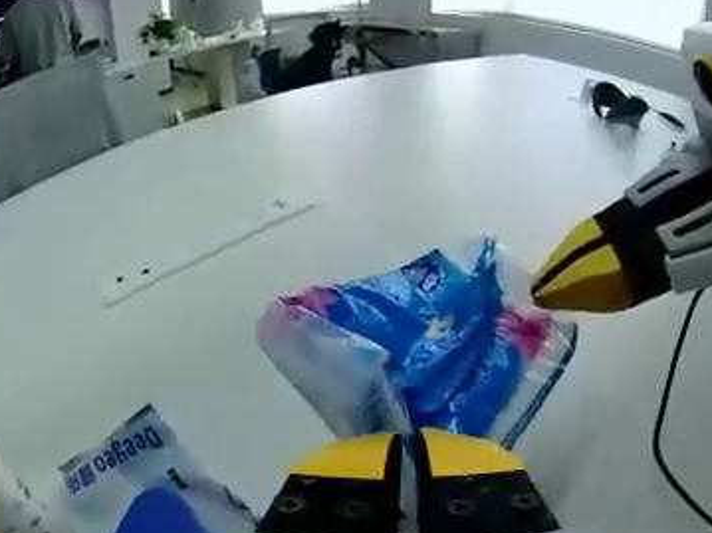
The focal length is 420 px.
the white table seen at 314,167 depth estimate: 25.4 inches
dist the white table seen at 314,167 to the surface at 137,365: 16.3 inches
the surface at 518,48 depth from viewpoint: 81.6 inches
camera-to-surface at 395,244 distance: 18.1 inches
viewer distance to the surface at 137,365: 13.2 inches
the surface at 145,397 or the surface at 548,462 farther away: the surface at 145,397
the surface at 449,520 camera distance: 2.6 inches
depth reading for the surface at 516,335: 7.0 inches
